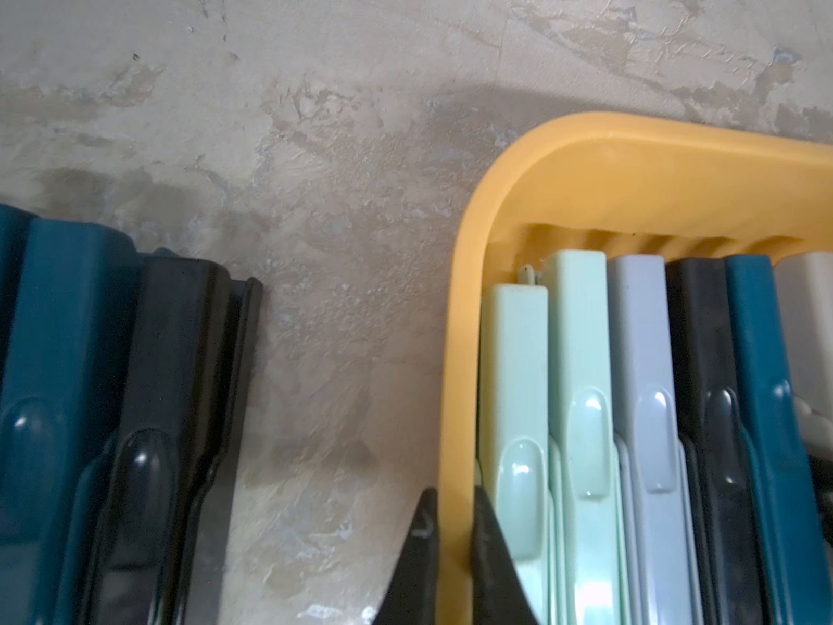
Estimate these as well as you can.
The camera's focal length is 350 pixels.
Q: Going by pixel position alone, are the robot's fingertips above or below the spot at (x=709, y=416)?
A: Below.
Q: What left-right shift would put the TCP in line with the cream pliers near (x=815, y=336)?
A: Right 15.4 cm.
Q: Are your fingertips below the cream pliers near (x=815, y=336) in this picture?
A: Yes.
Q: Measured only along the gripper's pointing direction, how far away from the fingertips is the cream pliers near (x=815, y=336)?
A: 6.7 cm.
